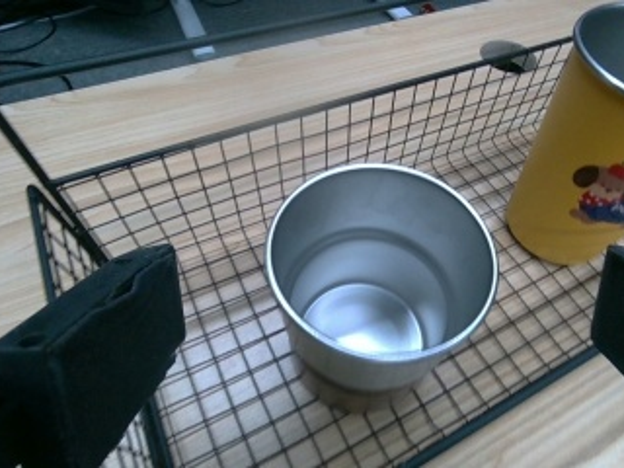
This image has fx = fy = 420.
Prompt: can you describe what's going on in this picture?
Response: An empty metal cup sits in a black wire basket on a light wood surface, with another cup with a cartoon picture on it off to the right. Dark gripper fingers poke in from the left and right edges, and there are some cables on the floor in the background.

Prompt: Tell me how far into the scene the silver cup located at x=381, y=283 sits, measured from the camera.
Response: roughly 0.216 m

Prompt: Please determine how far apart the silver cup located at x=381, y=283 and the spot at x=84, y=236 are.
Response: roughly 0.141 m

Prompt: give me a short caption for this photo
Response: A robot gripper's view of two cups in a wire mesh basket.

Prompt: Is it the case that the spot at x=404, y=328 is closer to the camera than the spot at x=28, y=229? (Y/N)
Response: Y

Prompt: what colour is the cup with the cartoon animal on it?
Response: yellow

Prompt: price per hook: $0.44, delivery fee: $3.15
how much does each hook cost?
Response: Each hook costs $0.44.

